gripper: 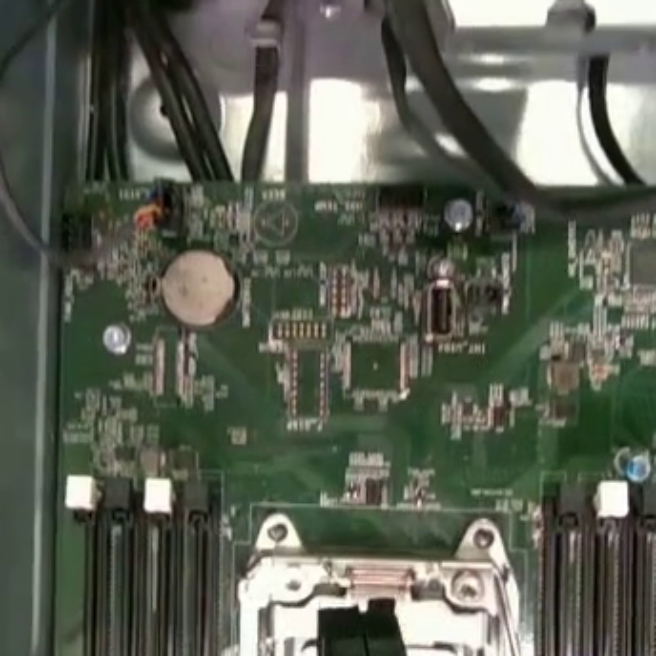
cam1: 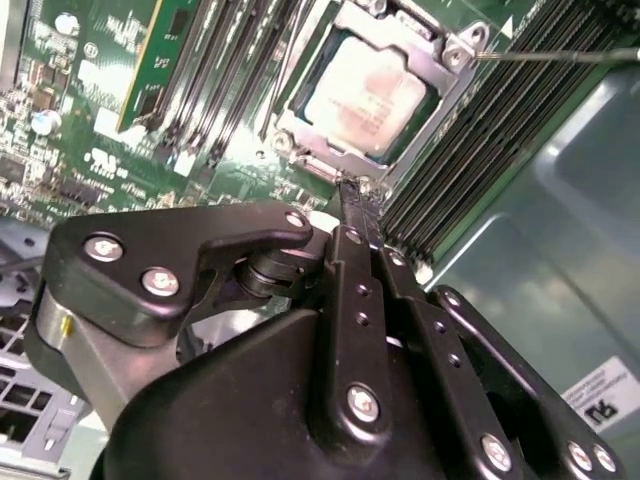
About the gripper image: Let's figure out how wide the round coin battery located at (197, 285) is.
2.1 cm

